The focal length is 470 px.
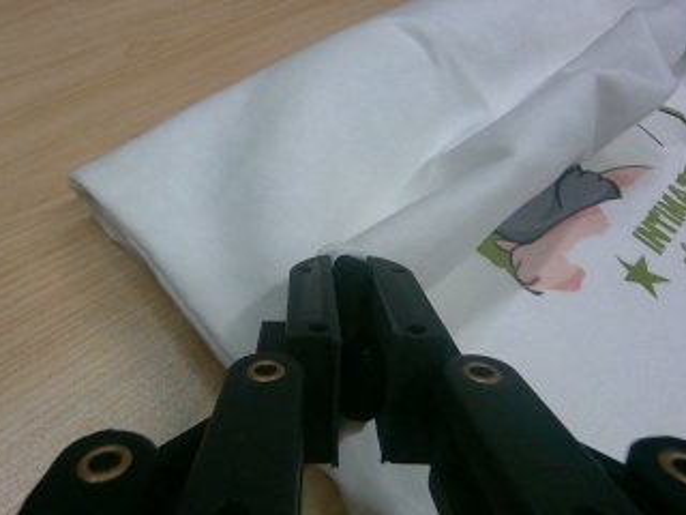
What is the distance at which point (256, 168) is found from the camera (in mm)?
145

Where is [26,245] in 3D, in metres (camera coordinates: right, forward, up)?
(-0.098, 0.136, 0.004)

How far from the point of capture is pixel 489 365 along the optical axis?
72 mm

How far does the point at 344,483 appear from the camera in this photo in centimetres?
8.7

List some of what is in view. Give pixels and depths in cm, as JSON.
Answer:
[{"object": "green lettering", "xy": [672, 211], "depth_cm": 19.1}, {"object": "white T-shirt", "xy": [401, 138], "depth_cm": 18.0}]

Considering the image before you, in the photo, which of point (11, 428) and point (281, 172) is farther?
point (281, 172)

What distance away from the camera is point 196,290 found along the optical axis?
0.359 ft

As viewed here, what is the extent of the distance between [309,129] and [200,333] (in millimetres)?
88

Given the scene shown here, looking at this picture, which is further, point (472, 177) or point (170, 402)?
point (472, 177)

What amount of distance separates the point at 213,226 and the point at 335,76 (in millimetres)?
94

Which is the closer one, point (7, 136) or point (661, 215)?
point (7, 136)

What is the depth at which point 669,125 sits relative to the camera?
230mm

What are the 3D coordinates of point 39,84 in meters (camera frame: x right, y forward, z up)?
(-0.128, 0.185, 0.073)

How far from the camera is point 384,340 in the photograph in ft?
0.26

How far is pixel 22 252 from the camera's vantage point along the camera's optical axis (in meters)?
0.13

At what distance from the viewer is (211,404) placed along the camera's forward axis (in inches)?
4.58

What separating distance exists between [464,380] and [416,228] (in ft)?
0.23

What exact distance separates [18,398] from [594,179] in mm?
212
